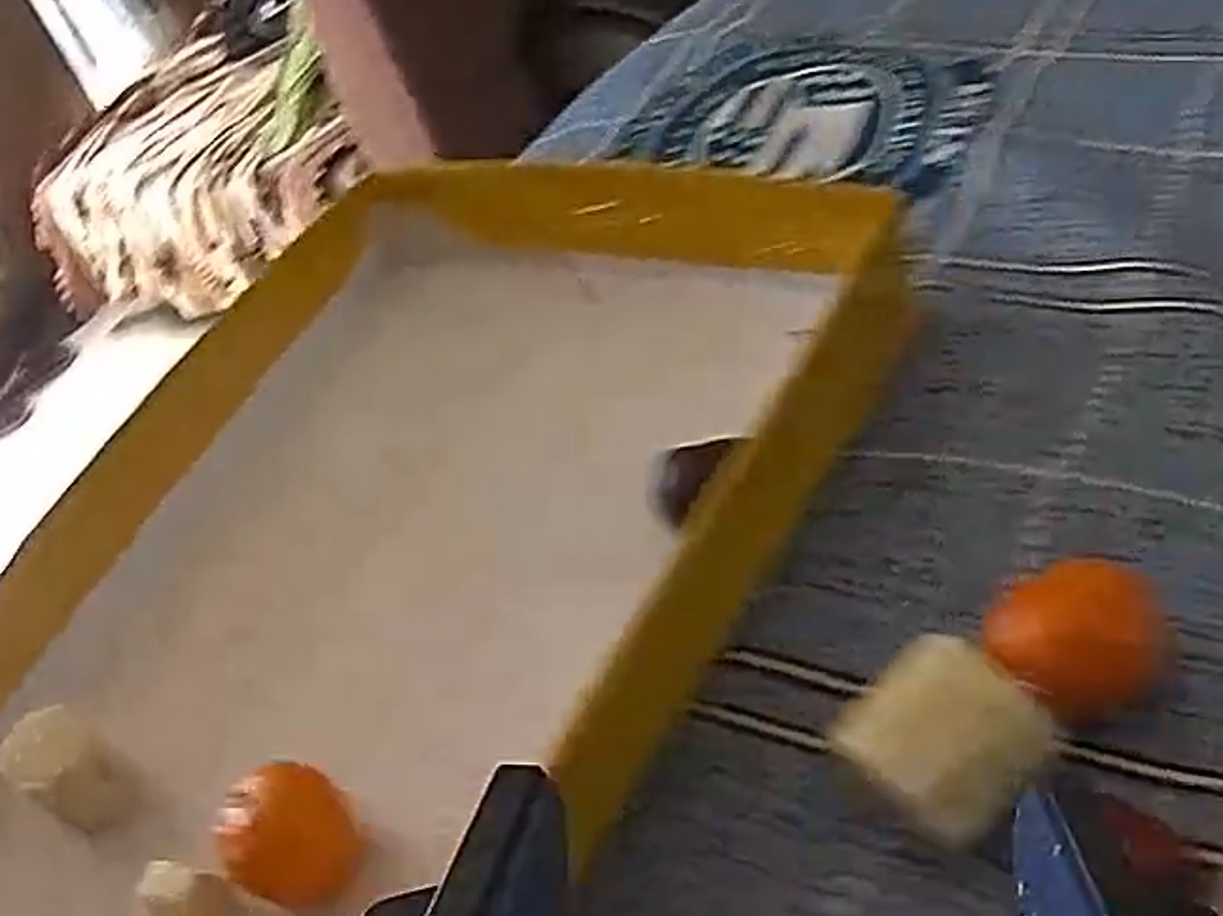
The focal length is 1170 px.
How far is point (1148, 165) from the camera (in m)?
0.361
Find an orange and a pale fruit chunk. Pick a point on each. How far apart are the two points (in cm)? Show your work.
Orange: at (290, 841), depth ≈ 24.0 cm
Pale fruit chunk: at (943, 729), depth ≈ 21.4 cm
Offset across the image ≈ 14.6 cm
Depth offset = 24.0 − 21.4 = 2.6 cm
Total distance = √(offset across the image² + depth offset²) = √(14.6² + 2.6²) = 14.8 cm
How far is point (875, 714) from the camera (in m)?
0.221
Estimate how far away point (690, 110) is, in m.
0.468
